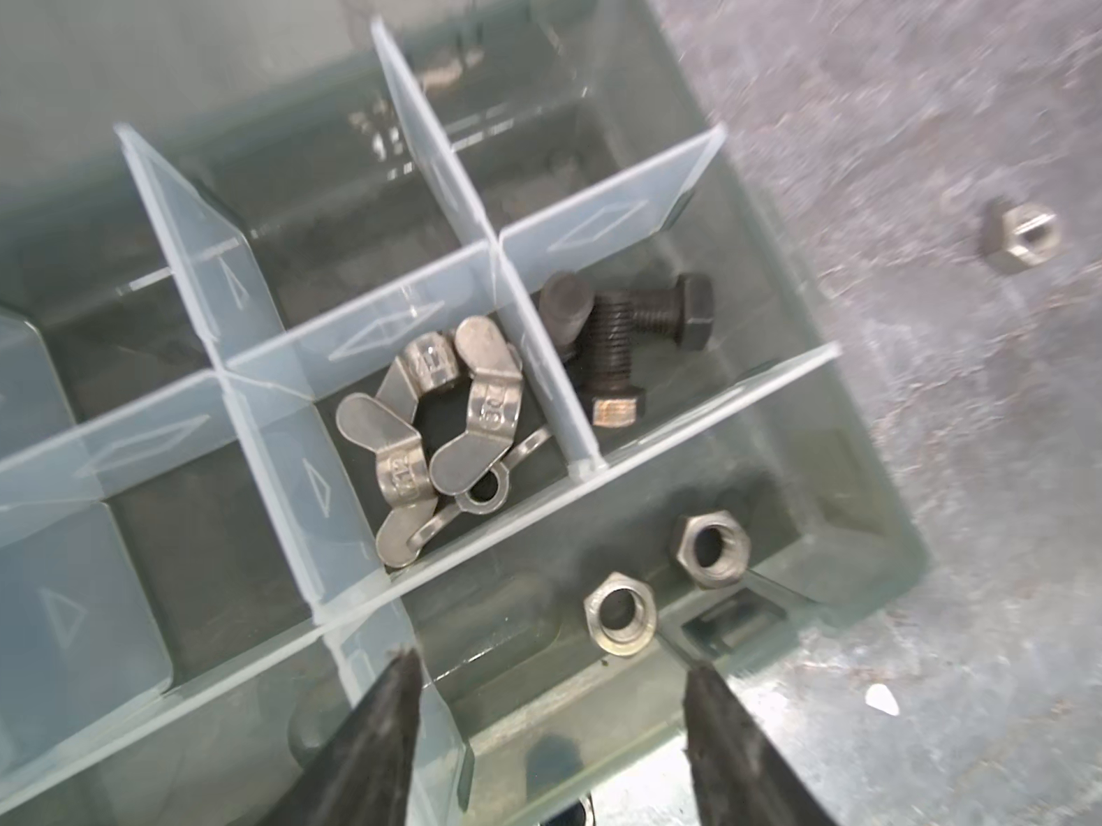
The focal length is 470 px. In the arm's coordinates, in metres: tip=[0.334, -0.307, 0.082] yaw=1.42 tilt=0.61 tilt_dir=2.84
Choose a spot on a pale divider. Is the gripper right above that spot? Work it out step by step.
Pale divider: at (367, 647)
Spot straight below the gripper: (526, 597)
Gap right in the picture ≈ -0.043 m
Gap up in the picture ≈ -0.002 m
Picture right, in the arm's axes = (cos(yaw), sin(yaw)) = (cos(1.42), sin(1.42)) = (0.150, 0.989)
Picture up, in the arm's axes = (-sin(yaw), cos(yaw)) = (-0.989, 0.150)
Move = gap right · picture right + gap up · picture up = -0.043 · (0.150, 0.989) + (-0.002) · (-0.989, 0.150) = (-0.004, -0.043) m
Target = tip + move = (0.334, -0.307) + (-0.004, -0.043) = (0.330, -0.350) m
Length of the move = √((-0.004)² + (-0.043)²) = 0.043 m
Lined up (within 0.02 m)? 0.043 ≥ 0.02, so no
